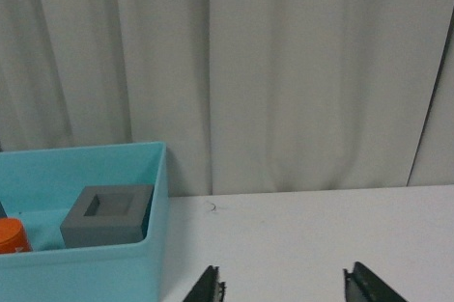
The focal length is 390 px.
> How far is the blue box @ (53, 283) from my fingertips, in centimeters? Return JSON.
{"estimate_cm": 34.1}
